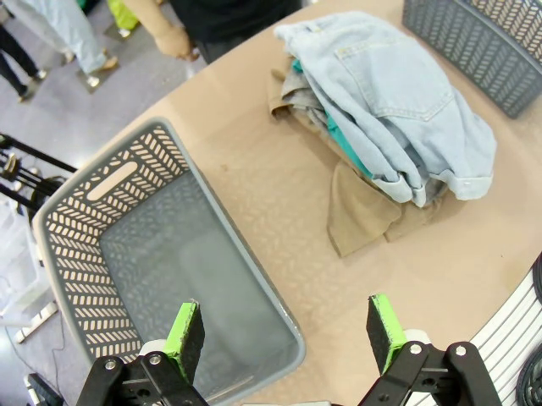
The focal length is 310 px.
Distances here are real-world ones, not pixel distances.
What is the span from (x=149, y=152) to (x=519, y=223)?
52.6cm

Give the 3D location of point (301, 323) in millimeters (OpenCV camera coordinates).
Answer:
(37, 148, 364)

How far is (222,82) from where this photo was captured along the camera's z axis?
1.580ft

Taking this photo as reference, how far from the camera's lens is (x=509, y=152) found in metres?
0.375

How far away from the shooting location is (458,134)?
0.935ft

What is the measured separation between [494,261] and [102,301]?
0.536 meters

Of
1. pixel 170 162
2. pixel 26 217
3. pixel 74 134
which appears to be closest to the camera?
pixel 170 162

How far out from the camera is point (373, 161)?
29.9 cm

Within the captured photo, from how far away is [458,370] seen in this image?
0.072 metres

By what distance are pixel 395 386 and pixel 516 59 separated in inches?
18.14

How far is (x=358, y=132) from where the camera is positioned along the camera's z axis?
30.0 cm

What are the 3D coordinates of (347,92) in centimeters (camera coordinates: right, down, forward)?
(8.3, -12.3, 31.4)

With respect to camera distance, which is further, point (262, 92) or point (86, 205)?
point (262, 92)

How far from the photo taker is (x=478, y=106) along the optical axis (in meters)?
0.402

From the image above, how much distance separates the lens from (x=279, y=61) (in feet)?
1.559

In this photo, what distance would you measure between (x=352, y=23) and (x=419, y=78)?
0.371ft

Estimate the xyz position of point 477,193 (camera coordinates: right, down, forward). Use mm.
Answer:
(226, -13, 285)

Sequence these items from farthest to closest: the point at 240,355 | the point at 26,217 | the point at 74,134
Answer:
1. the point at 74,134
2. the point at 26,217
3. the point at 240,355

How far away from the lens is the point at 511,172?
367 mm

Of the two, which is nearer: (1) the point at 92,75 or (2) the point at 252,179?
(2) the point at 252,179

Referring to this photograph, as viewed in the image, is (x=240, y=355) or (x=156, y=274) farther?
(x=156, y=274)

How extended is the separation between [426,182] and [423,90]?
0.109 m

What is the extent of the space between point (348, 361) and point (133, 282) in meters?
0.314
